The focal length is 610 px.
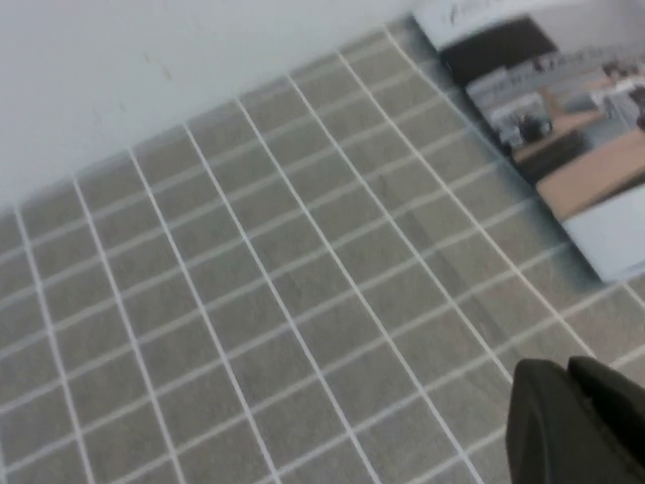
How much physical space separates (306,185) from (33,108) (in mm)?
202

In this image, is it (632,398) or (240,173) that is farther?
(240,173)

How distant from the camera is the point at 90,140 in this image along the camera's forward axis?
480mm

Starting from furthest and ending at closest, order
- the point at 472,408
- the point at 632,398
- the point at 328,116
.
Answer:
the point at 328,116
the point at 472,408
the point at 632,398

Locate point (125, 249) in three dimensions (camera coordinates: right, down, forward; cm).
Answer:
(-14.2, -0.4, 45.0)

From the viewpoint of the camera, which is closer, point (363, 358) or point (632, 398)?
point (632, 398)

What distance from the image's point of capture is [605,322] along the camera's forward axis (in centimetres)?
38.2

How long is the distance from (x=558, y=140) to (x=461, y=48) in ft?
0.399

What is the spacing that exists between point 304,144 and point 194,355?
0.187 metres

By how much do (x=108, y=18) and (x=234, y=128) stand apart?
0.123m

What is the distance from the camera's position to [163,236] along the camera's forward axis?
45.2 cm

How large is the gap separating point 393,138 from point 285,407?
229 millimetres

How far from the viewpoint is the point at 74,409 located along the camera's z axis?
0.392m

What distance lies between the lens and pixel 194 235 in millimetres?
450

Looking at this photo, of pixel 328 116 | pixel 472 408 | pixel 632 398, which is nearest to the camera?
pixel 632 398

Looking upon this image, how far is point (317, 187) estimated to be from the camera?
1.507 feet

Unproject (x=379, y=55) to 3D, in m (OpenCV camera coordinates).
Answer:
(0.052, -0.174, 0.534)

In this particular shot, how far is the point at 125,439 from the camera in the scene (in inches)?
14.88

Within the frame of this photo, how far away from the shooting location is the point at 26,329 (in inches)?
16.74

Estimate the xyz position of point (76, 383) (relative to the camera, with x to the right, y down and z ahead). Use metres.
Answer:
(-0.158, 0.083, 0.401)

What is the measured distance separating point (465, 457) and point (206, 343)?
0.578 feet

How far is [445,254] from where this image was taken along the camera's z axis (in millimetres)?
421
